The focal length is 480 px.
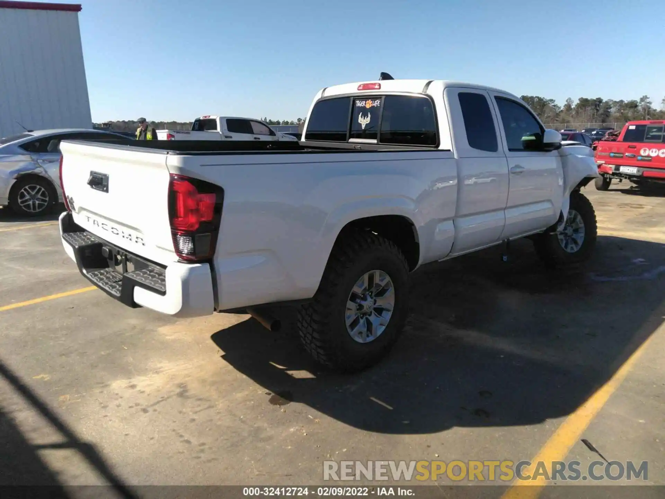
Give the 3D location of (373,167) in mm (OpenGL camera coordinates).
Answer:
(280, 560, -3244)

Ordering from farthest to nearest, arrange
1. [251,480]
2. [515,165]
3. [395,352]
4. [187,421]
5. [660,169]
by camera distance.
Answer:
[660,169] → [515,165] → [395,352] → [187,421] → [251,480]

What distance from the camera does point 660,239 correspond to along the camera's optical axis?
7508 millimetres

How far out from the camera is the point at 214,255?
8.54 feet

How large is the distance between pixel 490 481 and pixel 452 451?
0.85ft

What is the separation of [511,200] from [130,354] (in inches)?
145

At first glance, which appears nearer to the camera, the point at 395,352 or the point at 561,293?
the point at 395,352

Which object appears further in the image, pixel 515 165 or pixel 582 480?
pixel 515 165

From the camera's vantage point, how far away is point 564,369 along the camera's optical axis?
355 centimetres

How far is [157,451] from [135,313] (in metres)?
2.11

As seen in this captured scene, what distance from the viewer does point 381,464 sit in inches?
101

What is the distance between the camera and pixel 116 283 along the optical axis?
3.06 metres

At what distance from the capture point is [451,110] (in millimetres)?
4039

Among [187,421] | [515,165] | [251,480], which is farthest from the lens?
[515,165]

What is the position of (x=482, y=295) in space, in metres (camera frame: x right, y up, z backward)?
(1.62, -0.49, -5.12)

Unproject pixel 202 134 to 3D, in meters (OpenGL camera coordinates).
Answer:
(-4.43, 3.91, -16.22)

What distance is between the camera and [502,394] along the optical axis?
3.22 meters

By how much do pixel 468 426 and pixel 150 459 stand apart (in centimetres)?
183

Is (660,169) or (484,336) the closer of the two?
(484,336)

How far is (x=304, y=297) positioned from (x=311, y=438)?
842mm

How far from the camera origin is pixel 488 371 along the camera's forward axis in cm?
351

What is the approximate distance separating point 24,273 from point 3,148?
4.19 m

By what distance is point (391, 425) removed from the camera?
2879mm
